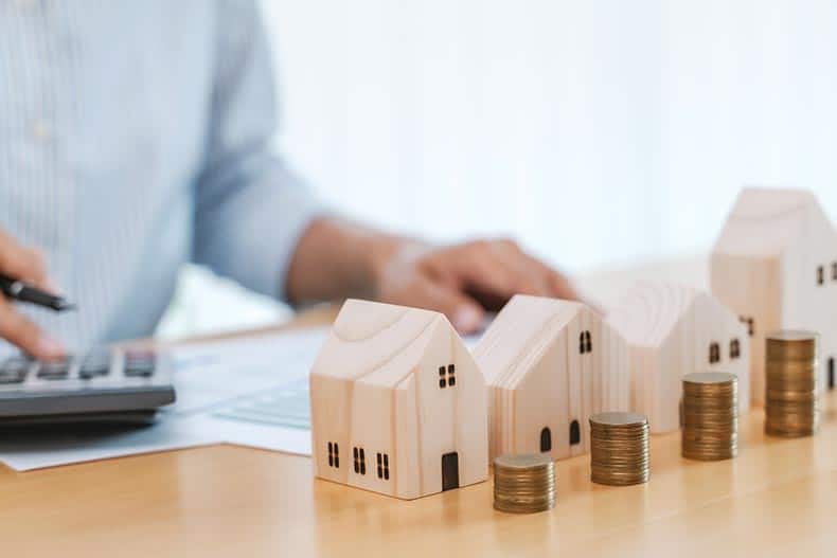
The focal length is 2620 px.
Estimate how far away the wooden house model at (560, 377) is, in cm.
89.3
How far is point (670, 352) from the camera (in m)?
0.938
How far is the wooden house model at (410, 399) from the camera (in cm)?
86.1
